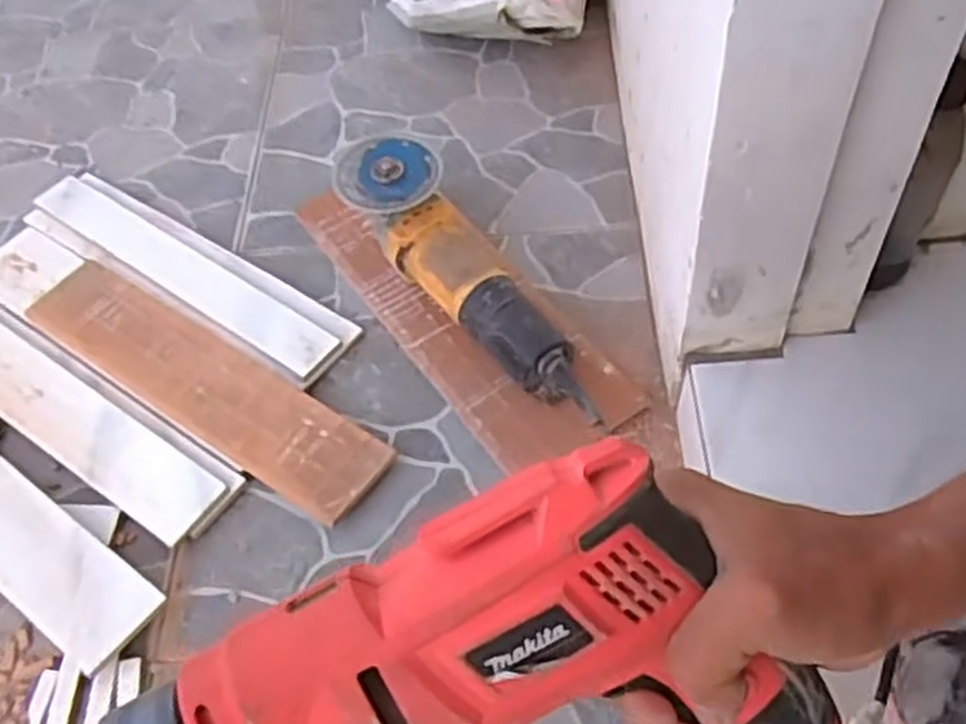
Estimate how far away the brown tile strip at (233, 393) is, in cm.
77.8
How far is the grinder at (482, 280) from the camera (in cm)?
77.4
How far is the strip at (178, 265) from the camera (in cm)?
86.3
